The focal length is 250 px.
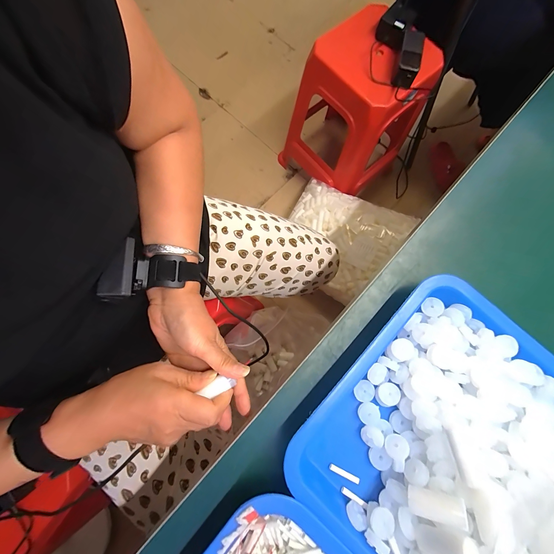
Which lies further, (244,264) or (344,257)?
(344,257)

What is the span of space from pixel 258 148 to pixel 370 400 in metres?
1.186

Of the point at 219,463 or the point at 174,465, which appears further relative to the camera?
the point at 174,465

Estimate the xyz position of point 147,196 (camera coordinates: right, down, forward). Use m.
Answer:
(-0.141, -0.088, 0.271)

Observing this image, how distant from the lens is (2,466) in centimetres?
21.2

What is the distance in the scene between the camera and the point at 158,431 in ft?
0.749

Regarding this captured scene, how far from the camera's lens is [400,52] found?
681mm

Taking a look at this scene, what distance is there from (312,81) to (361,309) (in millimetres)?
817

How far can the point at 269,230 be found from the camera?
48.3 cm

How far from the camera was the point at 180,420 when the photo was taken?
0.752ft

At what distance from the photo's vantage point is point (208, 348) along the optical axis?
0.844ft

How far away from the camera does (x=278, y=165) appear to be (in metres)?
1.156

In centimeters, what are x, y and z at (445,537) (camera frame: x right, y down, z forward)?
(13.5, 20.8, 19.8)

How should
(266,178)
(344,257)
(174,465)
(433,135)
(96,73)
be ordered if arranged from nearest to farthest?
(96,73) → (174,465) → (344,257) → (266,178) → (433,135)

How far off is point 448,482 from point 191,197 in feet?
1.219

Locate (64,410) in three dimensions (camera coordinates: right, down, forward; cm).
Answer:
(-19.3, 12.1, 22.5)

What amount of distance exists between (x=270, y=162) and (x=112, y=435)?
3.788ft

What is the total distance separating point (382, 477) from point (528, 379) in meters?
0.173

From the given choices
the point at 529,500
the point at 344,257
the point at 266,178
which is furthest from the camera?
the point at 266,178

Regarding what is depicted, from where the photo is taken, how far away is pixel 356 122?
0.789 metres

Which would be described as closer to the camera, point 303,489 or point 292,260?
point 303,489

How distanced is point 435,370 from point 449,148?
1416 mm

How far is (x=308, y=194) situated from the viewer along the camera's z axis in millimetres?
945
